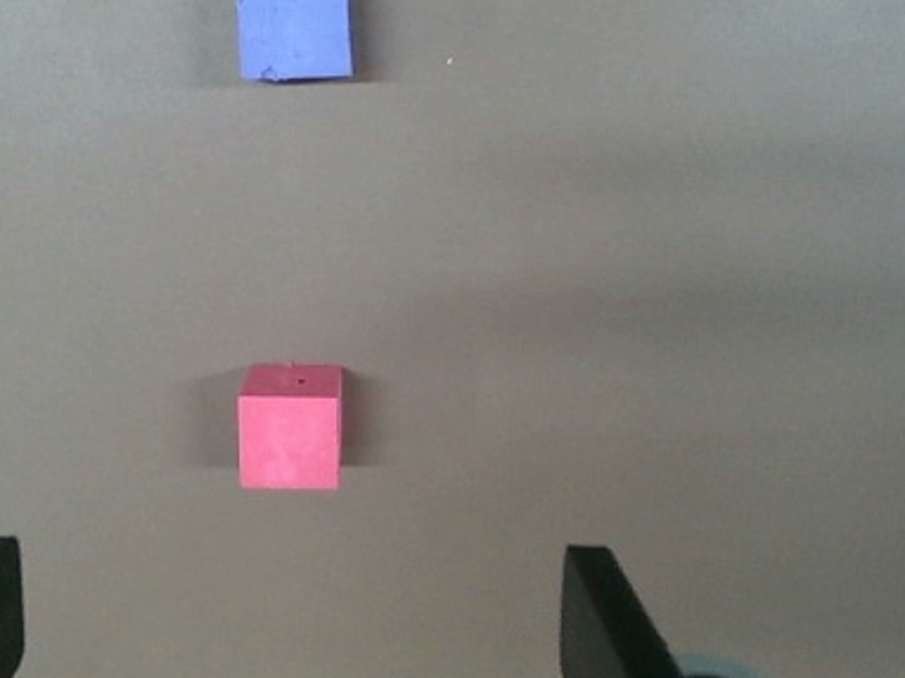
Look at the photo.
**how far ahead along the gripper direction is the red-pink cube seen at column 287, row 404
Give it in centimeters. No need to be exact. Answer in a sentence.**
To be level with the red-pink cube seen at column 287, row 404, the gripper must still advance 38 cm.

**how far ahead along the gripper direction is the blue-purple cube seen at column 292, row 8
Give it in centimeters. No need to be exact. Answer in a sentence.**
To be level with the blue-purple cube seen at column 292, row 8, the gripper must still advance 36 cm.

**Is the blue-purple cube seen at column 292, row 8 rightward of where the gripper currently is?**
no

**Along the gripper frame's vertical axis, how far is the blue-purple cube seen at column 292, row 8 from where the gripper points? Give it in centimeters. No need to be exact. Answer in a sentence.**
The gripper's vertical error to the blue-purple cube seen at column 292, row 8, expressed in its own frame, is 16 cm up.

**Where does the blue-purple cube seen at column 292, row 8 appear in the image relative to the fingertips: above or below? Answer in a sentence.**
The blue-purple cube seen at column 292, row 8 appears above the fingertips in the image.

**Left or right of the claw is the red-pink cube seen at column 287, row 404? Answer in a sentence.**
The lateral correction needed for the red-pink cube seen at column 287, row 404 is to the left.

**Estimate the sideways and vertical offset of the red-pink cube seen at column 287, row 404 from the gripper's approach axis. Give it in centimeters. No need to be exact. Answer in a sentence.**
The sideways and vertical offset from the gripper's axis to the red-pink cube seen at column 287, row 404 is 3 cm left and 6 cm down.

